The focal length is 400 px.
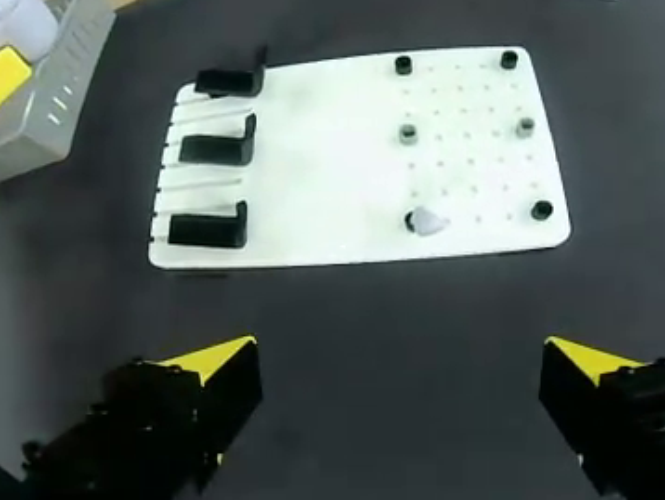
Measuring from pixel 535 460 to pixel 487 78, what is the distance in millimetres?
266

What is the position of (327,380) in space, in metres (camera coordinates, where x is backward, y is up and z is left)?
(-0.237, -0.081, 0.005)

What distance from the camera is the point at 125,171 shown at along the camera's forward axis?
316 millimetres

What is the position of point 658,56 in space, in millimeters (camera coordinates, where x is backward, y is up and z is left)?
(-227, 170, -283)

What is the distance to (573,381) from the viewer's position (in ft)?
0.289

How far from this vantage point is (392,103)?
0.263 m

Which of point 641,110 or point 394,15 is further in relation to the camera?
point 394,15

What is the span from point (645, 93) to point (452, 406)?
284mm

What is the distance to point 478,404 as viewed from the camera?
8.36 inches

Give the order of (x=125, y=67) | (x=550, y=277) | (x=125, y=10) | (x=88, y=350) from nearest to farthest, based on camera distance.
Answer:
(x=550, y=277) < (x=88, y=350) < (x=125, y=67) < (x=125, y=10)

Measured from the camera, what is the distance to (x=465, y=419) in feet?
0.697

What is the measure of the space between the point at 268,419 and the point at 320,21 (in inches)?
12.54

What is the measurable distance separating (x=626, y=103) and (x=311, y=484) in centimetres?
36.2

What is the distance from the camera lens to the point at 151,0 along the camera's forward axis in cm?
38.7

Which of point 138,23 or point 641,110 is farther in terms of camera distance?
point 138,23

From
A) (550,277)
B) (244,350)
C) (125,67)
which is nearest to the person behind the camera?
(244,350)

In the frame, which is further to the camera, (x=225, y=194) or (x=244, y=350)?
(x=225, y=194)

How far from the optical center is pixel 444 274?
234mm

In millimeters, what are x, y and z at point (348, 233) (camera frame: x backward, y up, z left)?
(-249, 11, -10)

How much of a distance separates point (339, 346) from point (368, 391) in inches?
1.30

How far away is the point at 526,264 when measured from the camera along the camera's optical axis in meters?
0.223

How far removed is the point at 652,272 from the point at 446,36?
0.795ft

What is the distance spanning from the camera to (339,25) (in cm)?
30.1
